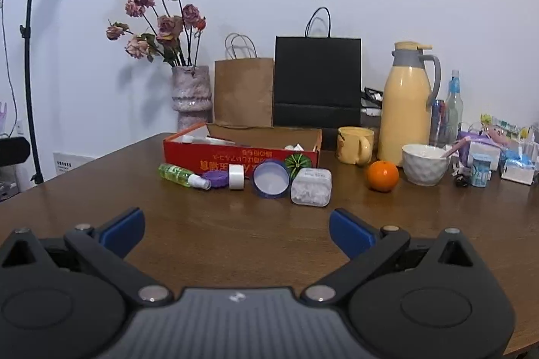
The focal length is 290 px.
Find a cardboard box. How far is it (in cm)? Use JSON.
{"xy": [189, 157], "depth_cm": 60.1}
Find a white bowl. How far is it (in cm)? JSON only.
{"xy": [424, 168], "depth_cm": 48.7}
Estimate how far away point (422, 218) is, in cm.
38.4
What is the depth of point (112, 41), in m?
1.08
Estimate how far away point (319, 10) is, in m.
0.83
